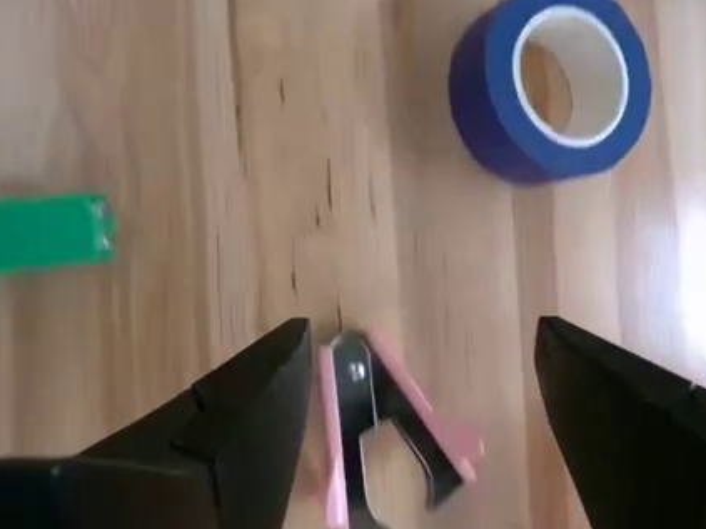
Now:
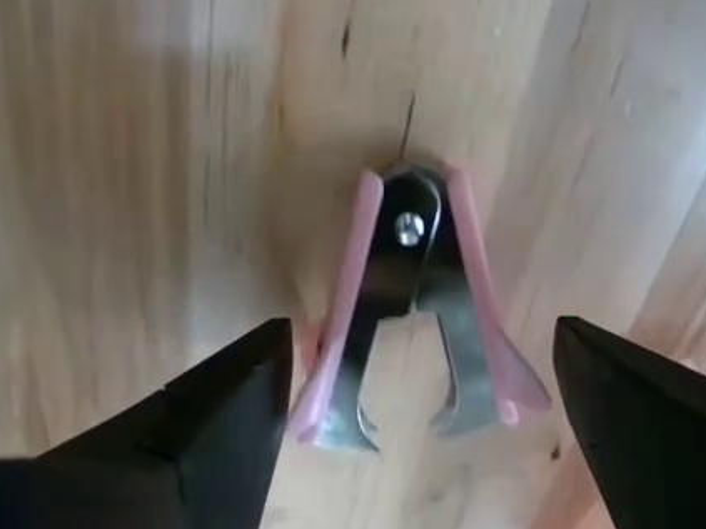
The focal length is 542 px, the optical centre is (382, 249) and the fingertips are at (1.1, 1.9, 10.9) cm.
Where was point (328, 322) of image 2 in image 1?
[327, 452]
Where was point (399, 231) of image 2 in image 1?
[351, 375]
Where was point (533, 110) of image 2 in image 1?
[405, 290]
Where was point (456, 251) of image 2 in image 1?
[389, 377]
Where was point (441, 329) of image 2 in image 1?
[399, 430]
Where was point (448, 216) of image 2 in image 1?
[375, 356]
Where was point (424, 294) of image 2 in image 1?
[380, 409]
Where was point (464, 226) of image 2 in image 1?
[388, 359]
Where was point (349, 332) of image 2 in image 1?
[343, 451]
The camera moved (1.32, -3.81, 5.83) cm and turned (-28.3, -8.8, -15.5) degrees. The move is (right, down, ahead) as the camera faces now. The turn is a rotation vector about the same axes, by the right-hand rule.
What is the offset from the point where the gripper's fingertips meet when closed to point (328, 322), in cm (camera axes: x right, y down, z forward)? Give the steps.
Same point in image 1: (327, 452)
Lens distortion: small
Without the rotation = (327, 452) rotated by (28.3, 8.8, 15.5) degrees = (398, 168)
Disparity in y = 168 - 322 = -154 px
Pixels from centre = 168 - 249 = -81 px
Depth = (focal length * move down - pixels from centre * move ahead) / disparity = (542 * (-3.81) - (-81) * 5.83) / (-154) = (-2065.02 - (-472.23)) / (-154) = -1592.79 / (-154) = 10.3 cm
Right of the camera = (x - centre x) * depth / focal length = (328 - 382) * 10.3 / 542 = -1.0 cm
Down from the camera = (y - centre y) * depth / focal length = (322 - 249) * 10.3 / 542 = 1.4 cm
From the fingertips = (right, down, depth) - fingertips = (-1.0, 1.4, 10.3) - (1.1, 1.9, 10.9) = (-2.1, -0.5, -0.6) cm
Between the fingers? maybe
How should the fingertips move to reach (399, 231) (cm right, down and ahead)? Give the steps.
Same point in image 1: (351, 375)
Lens distortion: small
Without the rotation = (351, 375) rotated by (28.3, 8.8, 15.5) degrees = (439, 103)
Disparity in y = 103 - 231 = -128 px
Pixels from centre = 103 - 249 = -146 px
Depth = (focal length * move down - pixels from centre * move ahead) / disparity = (542 * (-3.81) - (-146) * 5.83) / (-128) = (-2065.02 - (-851.18)) / (-128) = -1213.84 / (-128) = 9.5 cm
Right of the camera = (x - centre x) * depth / focal length = (399 - 382) * 9.5 / 542 = 0.3 cm
Down from the camera = (y - centre y) * depth / focal length = (231 - 249) * 9.5 / 542 = -0.3 cm
From the fingertips = (right, down, depth) - fingertips = (0.3, -0.3, 9.5) - (1.1, 1.9, 10.9) = (-0.8, -2.2, -1.4) cm
Between the fingers? no
